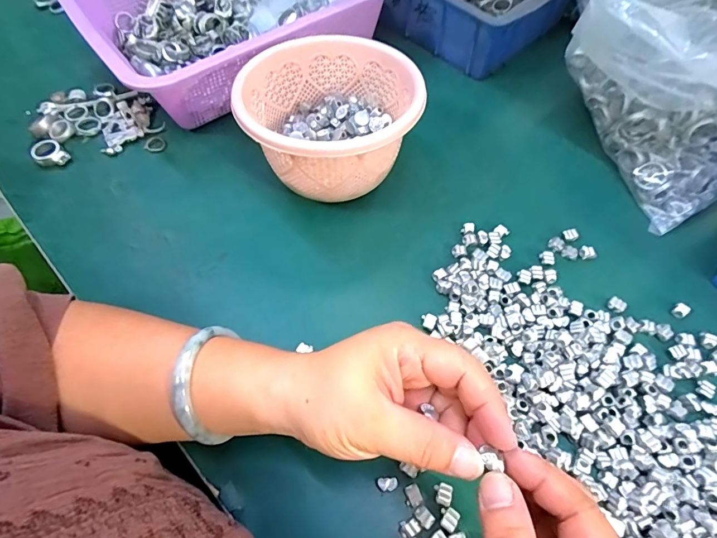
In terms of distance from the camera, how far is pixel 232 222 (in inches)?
15.02

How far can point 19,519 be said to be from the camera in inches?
5.98

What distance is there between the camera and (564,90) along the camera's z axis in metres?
0.46

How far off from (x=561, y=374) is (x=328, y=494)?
0.586ft

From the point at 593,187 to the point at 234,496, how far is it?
15.65 inches

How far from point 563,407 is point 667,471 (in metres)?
0.07

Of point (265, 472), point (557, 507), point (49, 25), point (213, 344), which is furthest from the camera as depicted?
point (49, 25)

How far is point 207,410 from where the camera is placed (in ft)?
0.76

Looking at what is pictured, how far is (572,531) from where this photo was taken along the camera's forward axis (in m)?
0.17

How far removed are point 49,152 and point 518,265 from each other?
0.45m

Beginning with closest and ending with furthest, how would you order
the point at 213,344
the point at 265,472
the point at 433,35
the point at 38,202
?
the point at 213,344, the point at 265,472, the point at 38,202, the point at 433,35

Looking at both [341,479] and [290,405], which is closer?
[290,405]

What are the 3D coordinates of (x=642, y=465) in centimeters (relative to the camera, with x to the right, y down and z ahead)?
(18.1, 12.5, 26.9)

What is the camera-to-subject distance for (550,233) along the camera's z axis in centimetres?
37.2

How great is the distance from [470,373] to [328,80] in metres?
0.32

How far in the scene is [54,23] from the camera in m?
0.54

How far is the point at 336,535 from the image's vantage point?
0.26m

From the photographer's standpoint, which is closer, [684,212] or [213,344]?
[213,344]

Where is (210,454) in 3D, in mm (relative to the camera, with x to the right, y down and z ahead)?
(-100, 124, 285)

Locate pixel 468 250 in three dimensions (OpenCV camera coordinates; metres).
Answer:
(0.093, -0.015, 0.359)

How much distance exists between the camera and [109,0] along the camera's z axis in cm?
44.9

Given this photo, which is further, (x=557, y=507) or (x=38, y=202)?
(x=38, y=202)

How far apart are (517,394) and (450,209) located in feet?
0.56
